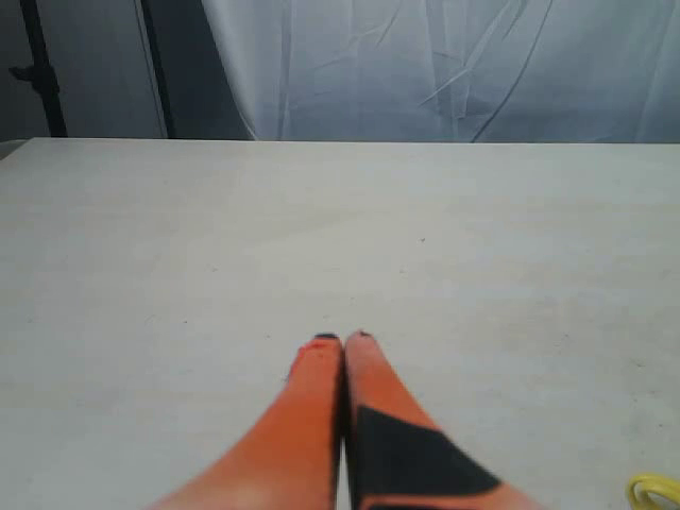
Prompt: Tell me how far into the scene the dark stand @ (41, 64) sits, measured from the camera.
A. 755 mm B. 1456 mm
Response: A

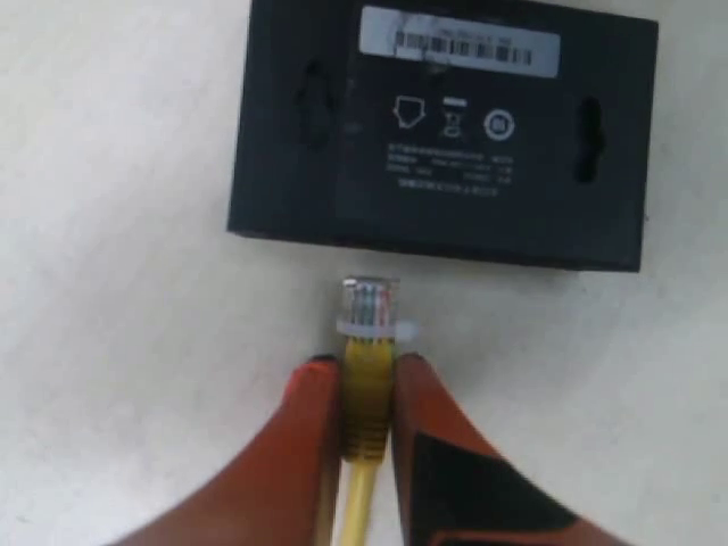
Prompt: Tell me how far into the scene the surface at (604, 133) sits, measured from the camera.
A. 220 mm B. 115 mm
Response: B

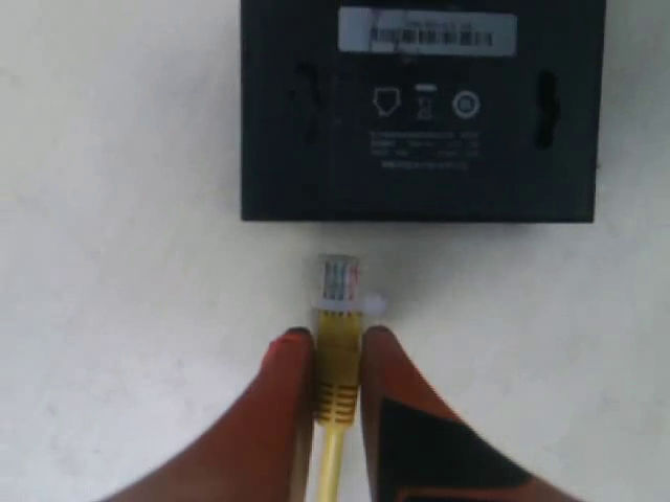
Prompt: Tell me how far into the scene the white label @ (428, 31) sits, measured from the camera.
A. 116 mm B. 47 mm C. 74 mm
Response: A

